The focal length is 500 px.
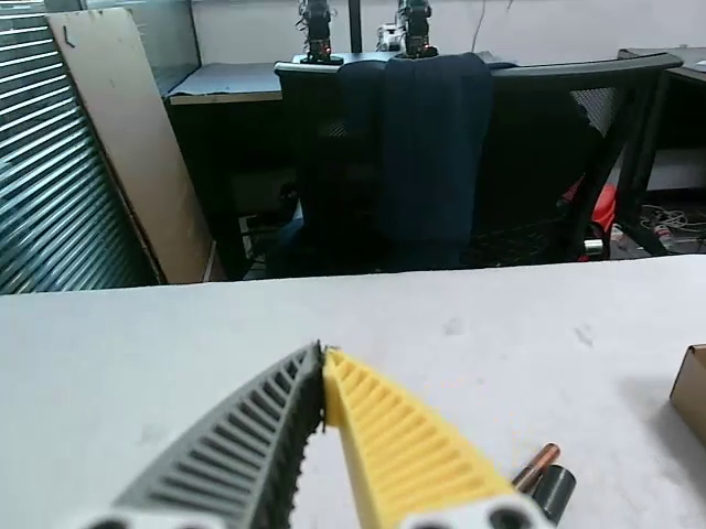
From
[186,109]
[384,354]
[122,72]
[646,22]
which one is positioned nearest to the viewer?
[384,354]

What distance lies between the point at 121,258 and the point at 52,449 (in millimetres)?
529

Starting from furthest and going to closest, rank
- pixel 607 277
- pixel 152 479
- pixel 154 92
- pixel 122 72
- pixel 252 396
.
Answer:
pixel 154 92 → pixel 122 72 → pixel 607 277 → pixel 252 396 → pixel 152 479

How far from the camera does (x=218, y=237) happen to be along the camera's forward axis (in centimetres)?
120.6

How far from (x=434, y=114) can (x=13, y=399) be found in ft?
1.404

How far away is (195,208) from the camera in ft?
3.607

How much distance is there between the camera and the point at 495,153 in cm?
63.6

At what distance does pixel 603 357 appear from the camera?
377mm

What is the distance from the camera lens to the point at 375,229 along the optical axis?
0.571 meters

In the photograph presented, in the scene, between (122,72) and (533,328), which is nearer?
(533,328)

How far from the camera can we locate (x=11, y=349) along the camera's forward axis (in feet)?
1.358

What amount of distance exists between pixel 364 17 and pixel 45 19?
2.510ft

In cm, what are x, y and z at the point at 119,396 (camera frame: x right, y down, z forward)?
(-17.1, 9.7, 36.6)

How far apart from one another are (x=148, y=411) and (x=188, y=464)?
296 millimetres

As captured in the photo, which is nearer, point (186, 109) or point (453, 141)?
point (453, 141)

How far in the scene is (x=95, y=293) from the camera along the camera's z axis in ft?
1.579

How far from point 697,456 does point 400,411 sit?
0.954ft

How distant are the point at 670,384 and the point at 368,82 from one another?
1.160 feet

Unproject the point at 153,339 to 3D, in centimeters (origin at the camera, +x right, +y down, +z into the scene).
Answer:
(-16.8, 6.4, 41.8)

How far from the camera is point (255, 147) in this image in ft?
3.751

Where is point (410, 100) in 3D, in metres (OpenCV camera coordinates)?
(0.055, -0.157, 0.480)

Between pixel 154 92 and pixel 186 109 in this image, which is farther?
pixel 186 109

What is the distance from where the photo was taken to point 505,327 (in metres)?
0.412
